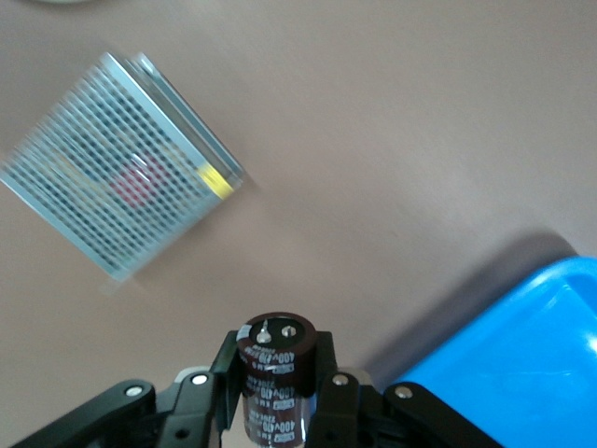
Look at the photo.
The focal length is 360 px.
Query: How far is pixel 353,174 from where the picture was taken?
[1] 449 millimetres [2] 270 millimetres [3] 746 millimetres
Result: [2]
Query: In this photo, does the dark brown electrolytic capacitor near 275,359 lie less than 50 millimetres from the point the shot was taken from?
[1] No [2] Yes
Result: [1]
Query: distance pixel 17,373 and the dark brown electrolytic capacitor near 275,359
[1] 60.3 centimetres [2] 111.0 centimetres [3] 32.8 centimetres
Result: [3]
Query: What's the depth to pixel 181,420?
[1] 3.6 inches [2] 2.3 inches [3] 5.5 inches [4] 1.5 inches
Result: [1]
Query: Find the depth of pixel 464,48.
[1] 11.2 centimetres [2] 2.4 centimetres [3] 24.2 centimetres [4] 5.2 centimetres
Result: [3]
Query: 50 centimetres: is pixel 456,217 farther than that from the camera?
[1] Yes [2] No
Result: [2]
